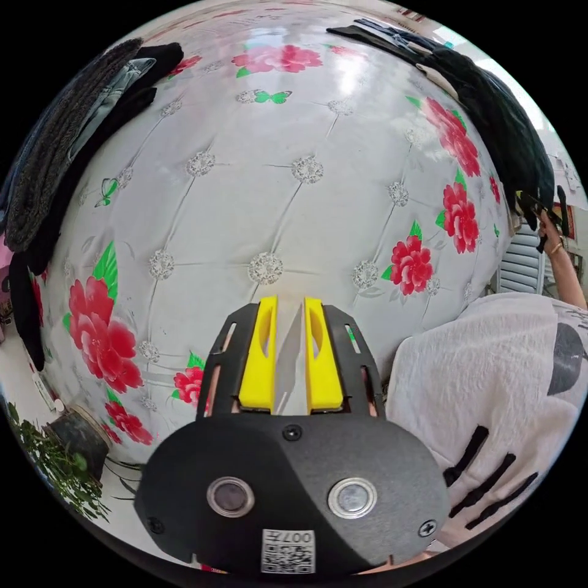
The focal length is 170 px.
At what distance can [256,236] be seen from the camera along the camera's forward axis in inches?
6.86

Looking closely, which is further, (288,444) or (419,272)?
(419,272)

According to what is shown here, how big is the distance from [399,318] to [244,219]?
0.239 m

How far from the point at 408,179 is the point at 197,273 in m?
0.307

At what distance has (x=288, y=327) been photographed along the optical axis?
0.659 ft

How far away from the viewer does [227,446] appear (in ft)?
0.132

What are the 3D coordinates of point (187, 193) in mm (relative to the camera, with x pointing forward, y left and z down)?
(151, 121, -119)

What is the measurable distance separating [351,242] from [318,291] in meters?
0.070

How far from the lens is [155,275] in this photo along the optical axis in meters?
0.164

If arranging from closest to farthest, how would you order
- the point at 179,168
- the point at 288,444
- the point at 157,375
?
the point at 288,444 < the point at 179,168 < the point at 157,375

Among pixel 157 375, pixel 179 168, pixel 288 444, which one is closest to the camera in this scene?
pixel 288 444

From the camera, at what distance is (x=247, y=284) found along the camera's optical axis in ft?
0.603

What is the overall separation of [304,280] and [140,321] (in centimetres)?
22.2

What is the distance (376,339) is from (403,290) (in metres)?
0.078

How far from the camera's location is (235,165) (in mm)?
152

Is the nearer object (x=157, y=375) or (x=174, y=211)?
(x=174, y=211)

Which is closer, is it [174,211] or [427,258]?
[174,211]

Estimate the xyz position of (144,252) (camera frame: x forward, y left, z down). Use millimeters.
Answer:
(155, 182, -57)

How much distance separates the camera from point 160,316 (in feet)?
0.576

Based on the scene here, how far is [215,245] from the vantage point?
0.556 ft

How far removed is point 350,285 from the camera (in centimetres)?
20.1

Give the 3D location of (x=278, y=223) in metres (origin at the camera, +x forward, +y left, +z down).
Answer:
(0.175, 0.018, -0.082)

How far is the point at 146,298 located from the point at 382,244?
12.04 inches
